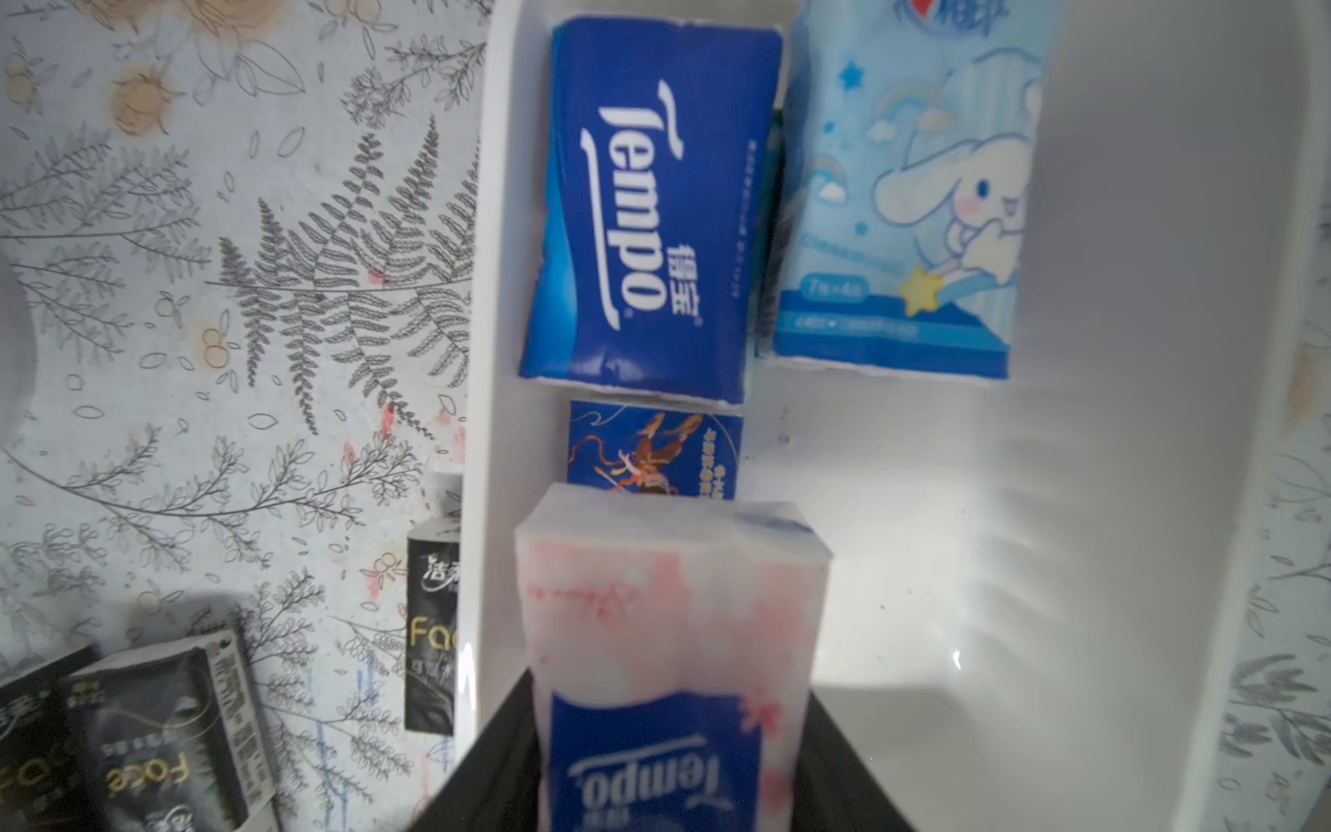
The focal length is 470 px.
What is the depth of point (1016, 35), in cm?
9.0
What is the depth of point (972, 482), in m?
0.158
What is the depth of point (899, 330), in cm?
9.8
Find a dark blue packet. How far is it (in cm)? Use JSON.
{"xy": [663, 91], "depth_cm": 9.5}
